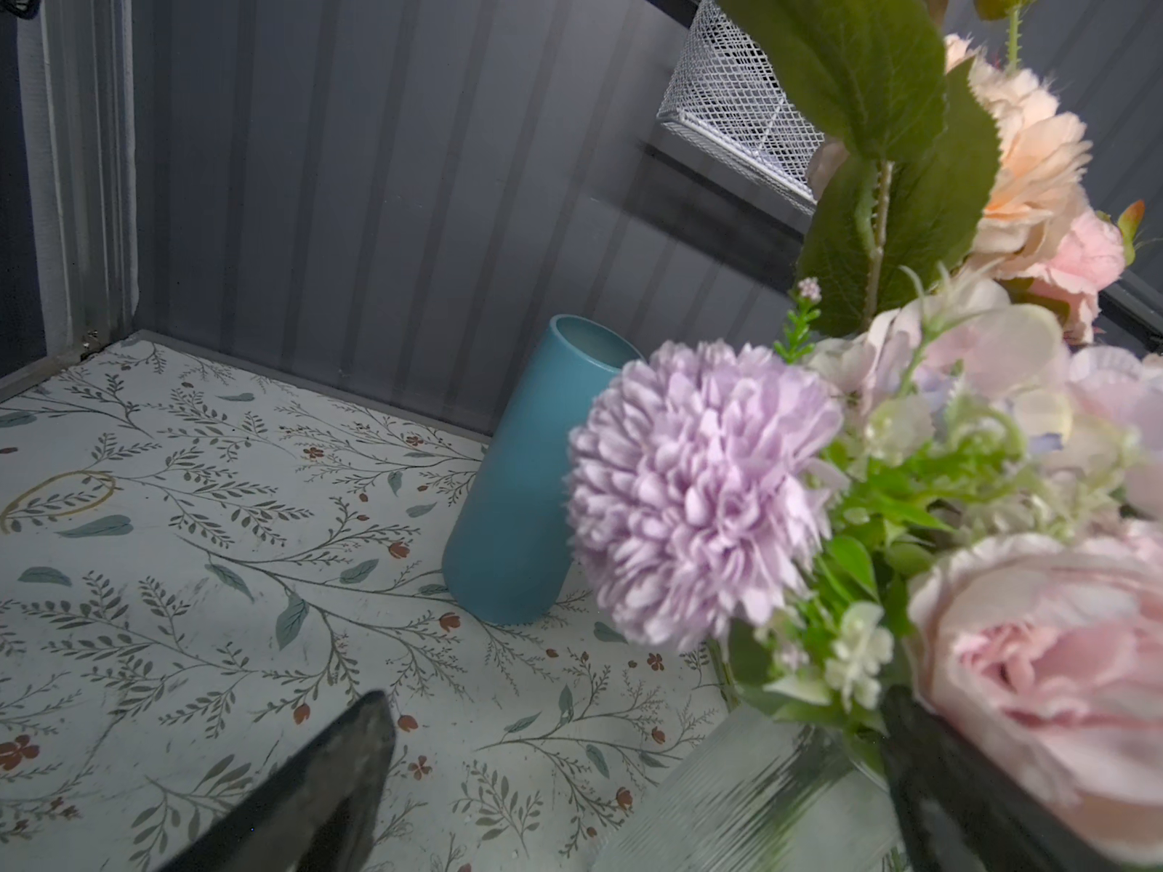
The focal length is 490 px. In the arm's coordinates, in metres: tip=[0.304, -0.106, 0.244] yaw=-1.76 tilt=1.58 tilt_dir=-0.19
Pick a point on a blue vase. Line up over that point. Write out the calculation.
Blue vase: at (509, 540)
Where the gripper would land: (629, 719)
Gap right in the picture ≈ -0.025 m
Gap up in the picture ≈ 0.215 m
Picture right, in the arm's axes = (cos(yaw), sin(yaw)) = (cos(-1.76), sin(-1.76)) = (-0.188, -0.982)
Picture up, in the arm's axes = (-sin(yaw), cos(yaw)) = (0.982, -0.188)
Move = gap right · picture right + gap up · picture up = -0.025 · (-0.188, -0.982) + 0.215 · (0.982, -0.188) = (0.216, -0.016) m
Target = tip + move = (0.304, -0.106) + (0.216, -0.016) = (0.520, -0.122) m
Length of the move = √(0.216² + (-0.016)²) = 0.217 m
Lined up to begin with (within 0.02 m)? 0.217 ≥ 0.02, so no
